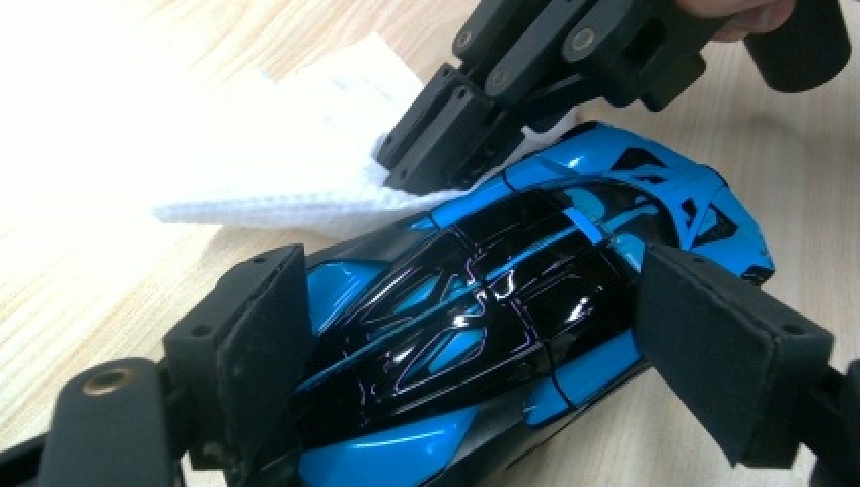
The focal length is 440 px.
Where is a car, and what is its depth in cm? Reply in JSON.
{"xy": [473, 303], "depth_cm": 9.6}
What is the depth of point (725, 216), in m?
0.107
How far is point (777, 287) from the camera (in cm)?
13.6
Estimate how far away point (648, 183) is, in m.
0.119
